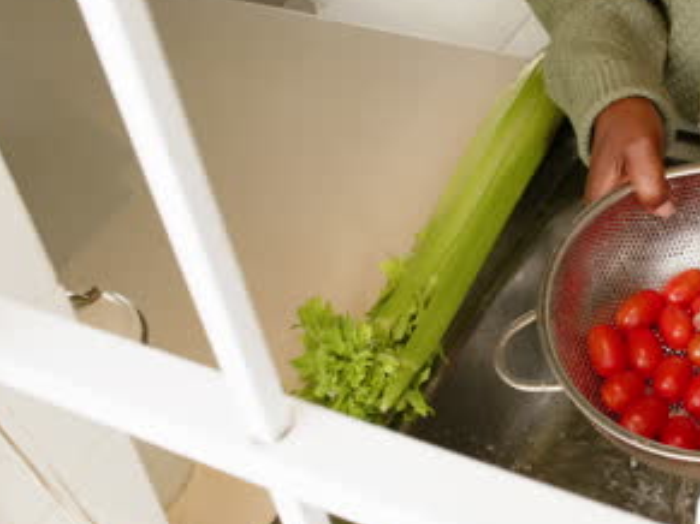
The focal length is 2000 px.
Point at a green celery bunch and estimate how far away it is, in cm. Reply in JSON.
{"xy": [429, 272], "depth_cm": 149.4}
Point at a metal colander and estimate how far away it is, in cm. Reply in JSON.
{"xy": [650, 263], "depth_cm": 152.9}
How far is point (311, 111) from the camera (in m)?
1.763
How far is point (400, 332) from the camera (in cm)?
145.3
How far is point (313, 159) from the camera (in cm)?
170.2
